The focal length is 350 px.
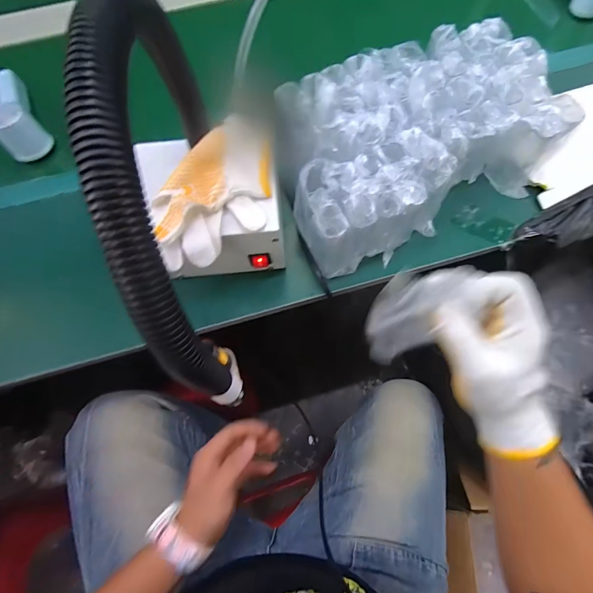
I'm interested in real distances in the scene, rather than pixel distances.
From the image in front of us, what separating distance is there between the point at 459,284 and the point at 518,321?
5.3 centimetres

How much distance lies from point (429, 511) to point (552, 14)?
889mm

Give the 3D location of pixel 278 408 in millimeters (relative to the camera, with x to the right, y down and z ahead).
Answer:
(-51, 339, 1055)

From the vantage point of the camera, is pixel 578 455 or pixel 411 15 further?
pixel 411 15

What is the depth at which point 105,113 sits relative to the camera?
0.570 ft

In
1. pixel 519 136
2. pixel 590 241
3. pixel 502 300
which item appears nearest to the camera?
pixel 502 300

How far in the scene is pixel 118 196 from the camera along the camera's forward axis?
0.176m

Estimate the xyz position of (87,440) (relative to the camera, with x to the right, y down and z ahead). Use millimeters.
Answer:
(-286, 199, 487)

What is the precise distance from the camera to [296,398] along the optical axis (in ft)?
3.489

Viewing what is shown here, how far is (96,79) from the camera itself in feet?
0.574

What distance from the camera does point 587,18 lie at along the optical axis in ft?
1.980

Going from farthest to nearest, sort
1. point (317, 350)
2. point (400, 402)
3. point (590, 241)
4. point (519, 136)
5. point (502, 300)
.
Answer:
point (317, 350) > point (590, 241) > point (400, 402) > point (519, 136) > point (502, 300)

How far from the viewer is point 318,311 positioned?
3.328 ft

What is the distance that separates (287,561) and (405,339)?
26.9 cm

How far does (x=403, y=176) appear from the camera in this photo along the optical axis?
15.12 inches

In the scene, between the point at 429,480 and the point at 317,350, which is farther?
the point at 317,350

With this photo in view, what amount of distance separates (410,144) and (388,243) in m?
0.115

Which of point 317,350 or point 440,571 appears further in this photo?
point 317,350

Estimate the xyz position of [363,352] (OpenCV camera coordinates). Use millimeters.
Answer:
(203, 169, 1048)

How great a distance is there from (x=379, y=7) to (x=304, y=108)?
3.046ft

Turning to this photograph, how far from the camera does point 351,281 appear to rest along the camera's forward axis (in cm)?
46.4

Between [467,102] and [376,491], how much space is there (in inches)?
20.93

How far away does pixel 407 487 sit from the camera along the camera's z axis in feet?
1.636
